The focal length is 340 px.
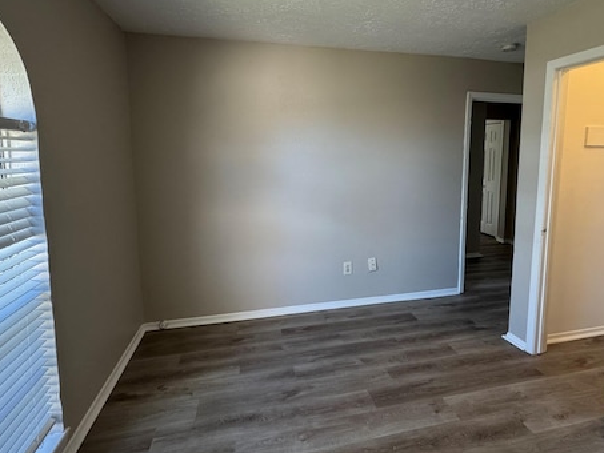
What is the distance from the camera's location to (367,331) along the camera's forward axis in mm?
2861

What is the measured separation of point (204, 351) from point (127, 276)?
0.79 m

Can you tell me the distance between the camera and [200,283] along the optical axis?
305 centimetres

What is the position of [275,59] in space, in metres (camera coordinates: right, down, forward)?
(-0.21, -1.41, 2.71)

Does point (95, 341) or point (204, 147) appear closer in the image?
point (95, 341)

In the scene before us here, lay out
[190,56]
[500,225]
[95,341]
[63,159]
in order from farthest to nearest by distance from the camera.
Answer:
1. [500,225]
2. [190,56]
3. [95,341]
4. [63,159]

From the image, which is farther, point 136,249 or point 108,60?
point 136,249

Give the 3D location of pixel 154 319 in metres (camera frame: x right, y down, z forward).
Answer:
(-1.21, 0.75, 3.07)

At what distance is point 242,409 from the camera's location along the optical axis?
6.92ft

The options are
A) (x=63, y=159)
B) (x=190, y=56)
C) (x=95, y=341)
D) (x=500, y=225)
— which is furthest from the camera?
(x=500, y=225)

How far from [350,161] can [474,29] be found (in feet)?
4.65

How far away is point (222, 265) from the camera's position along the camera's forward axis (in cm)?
305

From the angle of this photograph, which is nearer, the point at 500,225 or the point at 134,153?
the point at 134,153

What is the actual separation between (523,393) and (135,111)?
3.33m

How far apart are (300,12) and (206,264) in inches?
83.0

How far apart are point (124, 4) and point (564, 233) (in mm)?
3354

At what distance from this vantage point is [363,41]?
8.48 ft

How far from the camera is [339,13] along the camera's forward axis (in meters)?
2.04

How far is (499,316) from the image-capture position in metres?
2.98

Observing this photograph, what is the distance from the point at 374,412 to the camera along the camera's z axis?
201cm

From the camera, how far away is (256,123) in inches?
111

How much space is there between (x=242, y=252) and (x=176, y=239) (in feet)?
1.78

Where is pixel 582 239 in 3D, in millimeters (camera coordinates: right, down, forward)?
(2117, 92, 2355)
